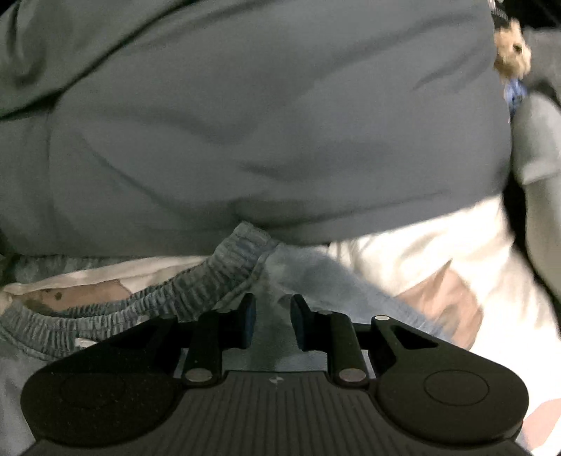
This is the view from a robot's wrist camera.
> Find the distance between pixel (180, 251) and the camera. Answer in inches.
Depth: 9.2 inches.
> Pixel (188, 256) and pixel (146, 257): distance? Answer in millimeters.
Around 47 millimeters, point to point.
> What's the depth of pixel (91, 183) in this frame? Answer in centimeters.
About 18.7 centimeters from the camera.
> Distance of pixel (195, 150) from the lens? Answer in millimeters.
Looks like 181 millimeters.
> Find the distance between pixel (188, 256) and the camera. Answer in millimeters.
Approximately 238 millimeters.
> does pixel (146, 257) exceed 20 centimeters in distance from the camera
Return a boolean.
True
